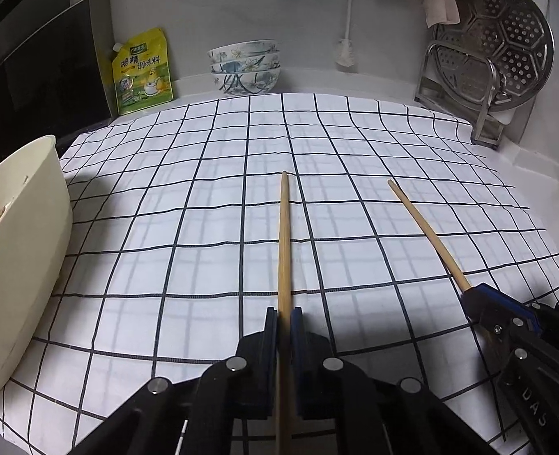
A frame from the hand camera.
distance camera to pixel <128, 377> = 9.9 centimetres
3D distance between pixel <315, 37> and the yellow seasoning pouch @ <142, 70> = 35.8 centimetres
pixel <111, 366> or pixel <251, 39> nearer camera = pixel <111, 366>
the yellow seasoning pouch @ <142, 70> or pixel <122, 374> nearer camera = pixel <122, 374>
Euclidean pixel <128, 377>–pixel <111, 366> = 1.4 centimetres
